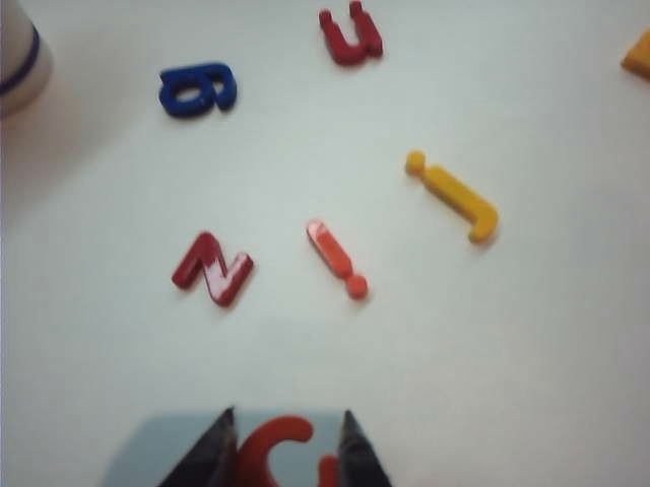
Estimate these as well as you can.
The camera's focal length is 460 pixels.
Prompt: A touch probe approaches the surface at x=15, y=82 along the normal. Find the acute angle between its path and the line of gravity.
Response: 83°.

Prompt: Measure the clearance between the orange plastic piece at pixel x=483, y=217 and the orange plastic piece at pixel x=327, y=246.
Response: 1.5 inches.

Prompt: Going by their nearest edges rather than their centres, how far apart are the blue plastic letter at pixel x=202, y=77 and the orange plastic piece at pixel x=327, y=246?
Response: 2.6 inches.

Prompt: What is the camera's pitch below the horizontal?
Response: 67°.

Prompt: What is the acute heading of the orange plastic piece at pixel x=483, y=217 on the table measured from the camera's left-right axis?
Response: 55°.

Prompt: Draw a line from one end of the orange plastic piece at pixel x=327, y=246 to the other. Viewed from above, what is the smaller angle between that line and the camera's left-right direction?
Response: 57°.

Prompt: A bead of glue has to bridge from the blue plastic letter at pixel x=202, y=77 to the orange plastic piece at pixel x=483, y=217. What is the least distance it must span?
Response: 3.0 inches.

